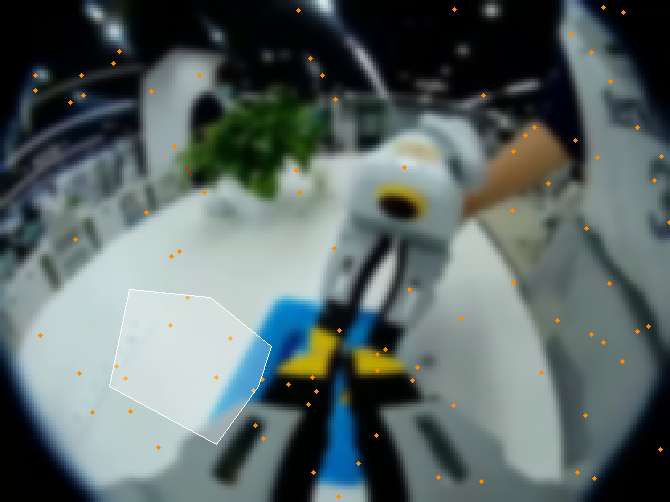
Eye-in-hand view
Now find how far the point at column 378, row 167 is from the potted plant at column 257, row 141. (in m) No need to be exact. 0.38
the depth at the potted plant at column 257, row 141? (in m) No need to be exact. 0.39
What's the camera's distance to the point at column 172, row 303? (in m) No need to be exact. 0.29
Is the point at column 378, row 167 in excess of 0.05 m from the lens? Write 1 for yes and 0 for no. 1
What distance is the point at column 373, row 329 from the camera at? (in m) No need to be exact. 0.14
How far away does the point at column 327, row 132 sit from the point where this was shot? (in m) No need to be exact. 1.60
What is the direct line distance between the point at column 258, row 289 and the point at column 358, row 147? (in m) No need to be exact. 6.25
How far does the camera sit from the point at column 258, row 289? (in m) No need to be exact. 0.33
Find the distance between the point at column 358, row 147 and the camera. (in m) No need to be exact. 5.76
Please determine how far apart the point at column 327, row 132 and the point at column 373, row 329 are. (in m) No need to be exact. 1.78
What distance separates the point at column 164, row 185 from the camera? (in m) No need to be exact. 2.06
